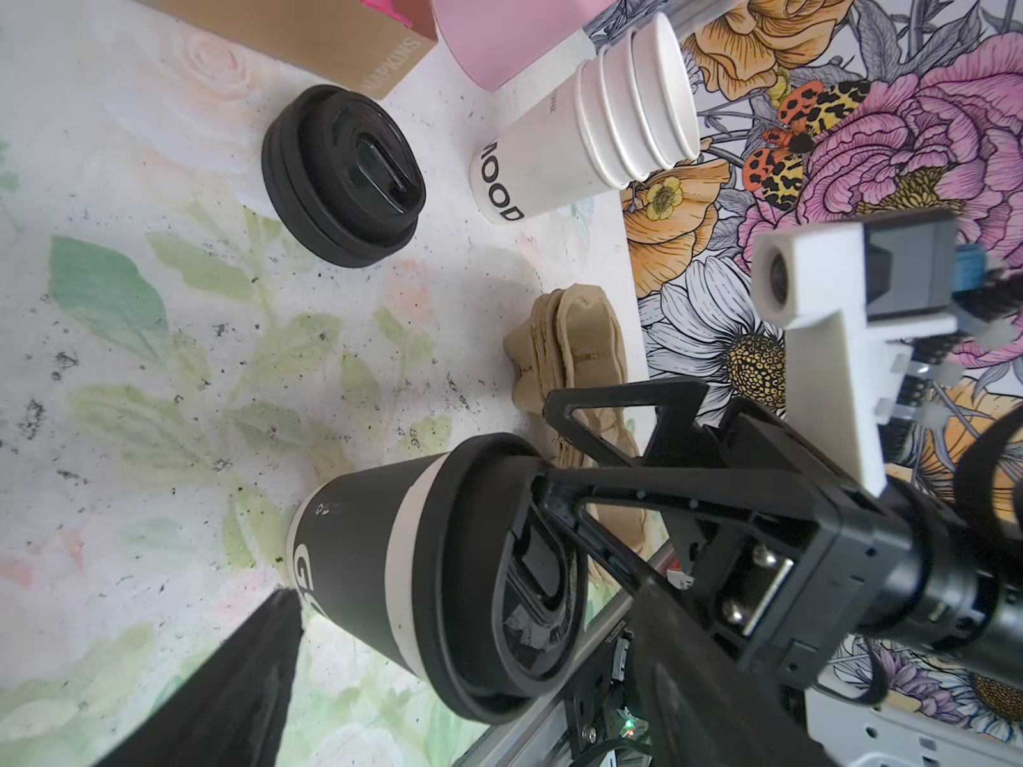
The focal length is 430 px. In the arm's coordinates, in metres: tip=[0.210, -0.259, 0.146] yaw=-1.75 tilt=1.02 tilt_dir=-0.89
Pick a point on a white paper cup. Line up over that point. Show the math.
White paper cup: at (665, 94)
Spot straight below the gripper: (235, 548)
Gap right in the picture ≈ 0.161 m
Gap up in the picture ≈ 0.238 m
Picture right, in the arm's axes = (cos(yaw), sin(yaw)) = (cos(-1.75), sin(-1.75)) = (-0.178, -0.984)
Picture up, in the arm's axes = (-sin(yaw), cos(yaw)) = (0.984, -0.178)
Move = gap right × picture right + gap up × picture up = 0.161 × (-0.178, -0.984) + 0.238 × (0.984, -0.178) = (0.206, -0.201) m
Goal = tip + move = (0.210, -0.259) + (0.206, -0.201) = (0.416, -0.460) m
Distance to move = √(0.206² + (-0.201)²) = 0.288 m
Already lined up (within 0.02 m)? 0.288 ≥ 0.02, so no
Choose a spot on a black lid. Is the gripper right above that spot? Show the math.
Black lid: at (341, 174)
Spot straight below the gripper: (235, 548)
Gap right in the picture ≈ 0.018 m
Gap up in the picture ≈ 0.167 m
Picture right, in the arm's axes = (cos(yaw), sin(yaw)) = (cos(-1.75), sin(-1.75)) = (-0.178, -0.984)
Picture up, in the arm's axes = (-sin(yaw), cos(yaw)) = (0.984, -0.178)
Move = gap right × picture right + gap up × picture up = 0.018 × (-0.178, -0.984) + 0.167 × (0.984, -0.178) = (0.161, -0.047) m
Goal = tip + move = (0.210, -0.259) + (0.161, -0.047) = (0.371, -0.306) m
Distance to move = √(0.161² + (-0.047)²) = 0.168 m
Lined up (within 0.02 m)? 0.168 ≥ 0.02, so no
